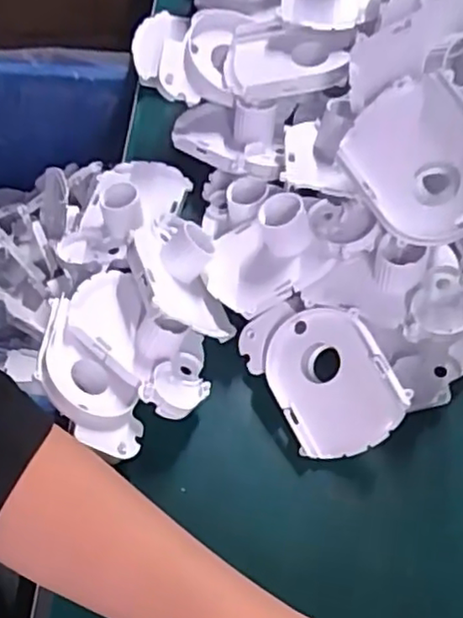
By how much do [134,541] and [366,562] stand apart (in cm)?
15.0

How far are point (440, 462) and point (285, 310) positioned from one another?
13.3 cm

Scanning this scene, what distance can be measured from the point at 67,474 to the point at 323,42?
0.340 meters

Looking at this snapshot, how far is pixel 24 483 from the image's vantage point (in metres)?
0.307

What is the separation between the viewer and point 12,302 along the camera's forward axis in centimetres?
74.0

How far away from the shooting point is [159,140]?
538 mm

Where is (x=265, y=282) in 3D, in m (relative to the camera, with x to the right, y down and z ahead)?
(0.018, -0.012, 0.415)

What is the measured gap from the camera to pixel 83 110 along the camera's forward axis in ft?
2.631

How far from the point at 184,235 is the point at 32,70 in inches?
17.78

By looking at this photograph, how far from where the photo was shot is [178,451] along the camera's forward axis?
0.398 m

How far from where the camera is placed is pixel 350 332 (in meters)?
0.397

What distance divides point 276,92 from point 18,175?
48.5cm

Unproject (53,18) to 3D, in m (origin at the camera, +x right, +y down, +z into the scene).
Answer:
(-0.308, -0.464, 1.210)

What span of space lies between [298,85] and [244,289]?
0.142 meters

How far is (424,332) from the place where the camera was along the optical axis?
0.386 metres

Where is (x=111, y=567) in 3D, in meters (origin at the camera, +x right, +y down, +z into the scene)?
(-0.059, 0.128, 0.302)

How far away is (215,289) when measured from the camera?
422 mm

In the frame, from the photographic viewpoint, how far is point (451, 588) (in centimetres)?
37.2
